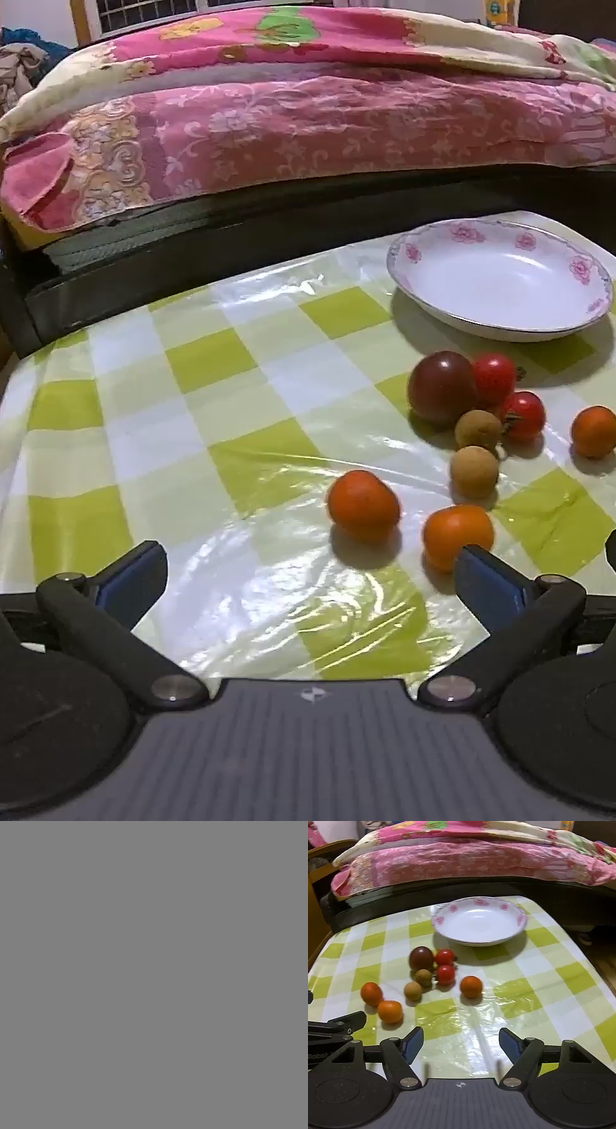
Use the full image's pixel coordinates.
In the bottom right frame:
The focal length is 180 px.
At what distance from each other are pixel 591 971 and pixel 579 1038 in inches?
5.21

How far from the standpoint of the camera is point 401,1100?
0.042m

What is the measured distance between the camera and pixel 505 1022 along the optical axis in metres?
0.204

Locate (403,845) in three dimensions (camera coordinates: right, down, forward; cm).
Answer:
(-15.2, -34.4, 34.9)

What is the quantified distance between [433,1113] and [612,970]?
908 mm

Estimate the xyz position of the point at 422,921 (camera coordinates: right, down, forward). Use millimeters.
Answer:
(-89, -123, 382)

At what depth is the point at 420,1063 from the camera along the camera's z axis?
17.5cm

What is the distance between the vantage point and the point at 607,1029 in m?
0.170

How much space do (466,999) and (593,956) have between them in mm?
779

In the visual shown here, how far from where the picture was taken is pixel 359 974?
280mm

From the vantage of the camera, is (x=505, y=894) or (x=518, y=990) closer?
(x=518, y=990)

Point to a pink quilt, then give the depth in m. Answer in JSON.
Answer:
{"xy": [472, 856], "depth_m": 0.364}

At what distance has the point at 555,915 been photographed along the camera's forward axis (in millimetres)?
490

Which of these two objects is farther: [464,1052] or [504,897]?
[504,897]

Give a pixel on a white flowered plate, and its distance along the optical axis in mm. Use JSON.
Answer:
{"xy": [480, 920], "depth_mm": 353}

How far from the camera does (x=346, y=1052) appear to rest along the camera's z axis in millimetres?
64

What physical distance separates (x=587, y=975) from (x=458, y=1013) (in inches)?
8.59

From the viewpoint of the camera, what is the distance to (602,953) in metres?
0.677

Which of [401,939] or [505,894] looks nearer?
[401,939]

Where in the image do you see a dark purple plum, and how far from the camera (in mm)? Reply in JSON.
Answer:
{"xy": [421, 959], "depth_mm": 254}
